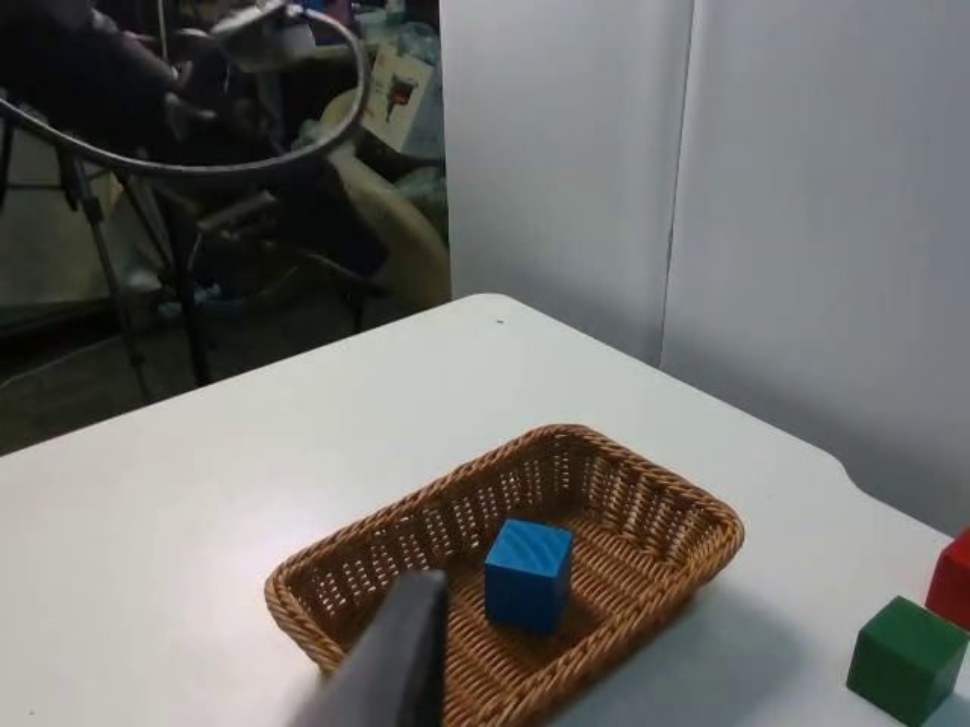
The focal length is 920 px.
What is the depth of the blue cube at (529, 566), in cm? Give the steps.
Physical size ≈ 7.1 cm
Endpoints: (516, 628), (538, 524)
Size in the image = √((538 - 516)² + (628 - 524)²) = 106 px
Distance = focal length · physical size / size in the image = 920 · 7.1 / 106 = 61.6 cm
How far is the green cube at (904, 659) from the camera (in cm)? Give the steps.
Physical size ≈ 7.2 cm
Endpoints: (858, 633), (954, 688)
Size in the image = √((954 - 858)² + (688 - 633)²) = 111 px
Distance = focal length · physical size / size in the image = 920 · 7.2 / 111 = 59.7 cm
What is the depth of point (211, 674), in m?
0.615
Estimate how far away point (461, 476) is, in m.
0.692
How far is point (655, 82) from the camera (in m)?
0.915
